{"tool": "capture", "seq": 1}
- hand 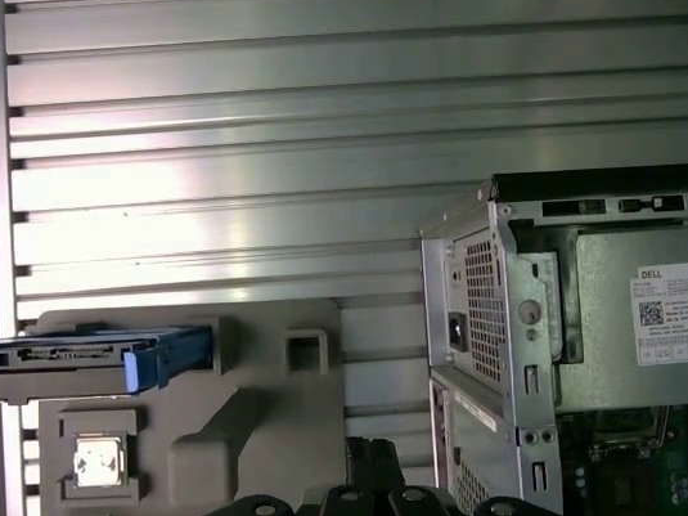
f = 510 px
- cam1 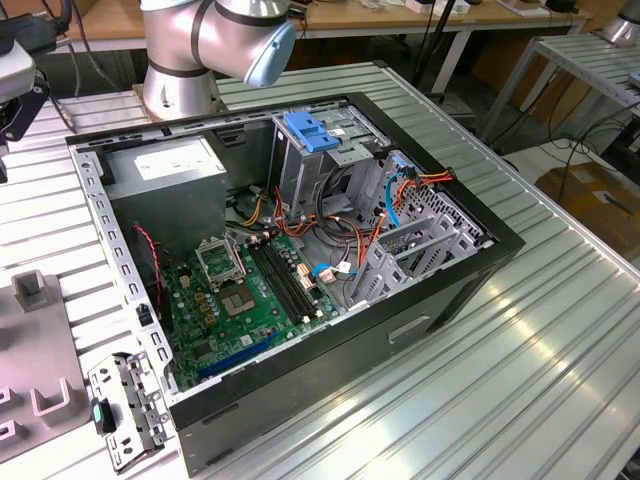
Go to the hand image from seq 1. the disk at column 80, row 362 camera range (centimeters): 21
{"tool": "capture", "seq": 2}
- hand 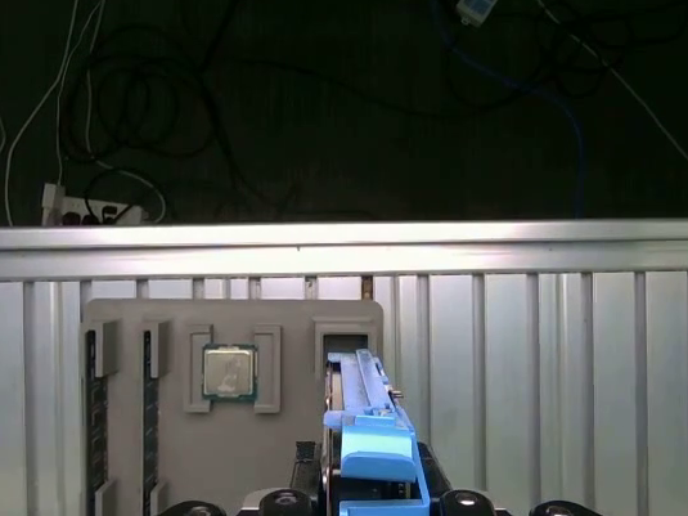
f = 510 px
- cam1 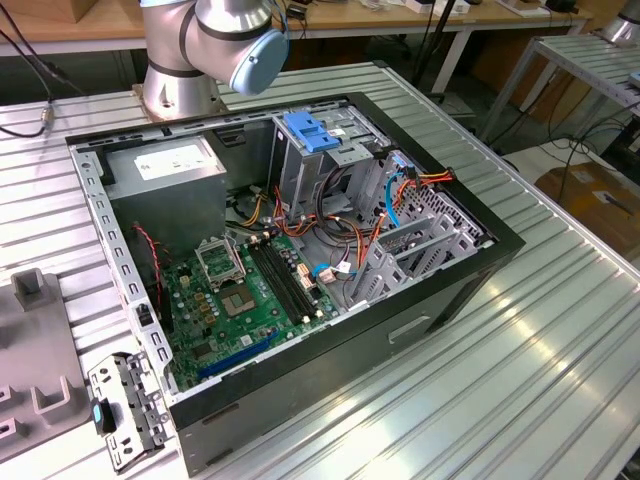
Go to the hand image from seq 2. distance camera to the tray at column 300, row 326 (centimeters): 35
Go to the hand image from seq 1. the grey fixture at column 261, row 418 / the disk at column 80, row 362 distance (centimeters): 17
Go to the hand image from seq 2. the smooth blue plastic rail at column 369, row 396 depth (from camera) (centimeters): 16
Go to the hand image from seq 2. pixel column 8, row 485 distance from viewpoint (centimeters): 35
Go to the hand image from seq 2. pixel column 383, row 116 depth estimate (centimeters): 120
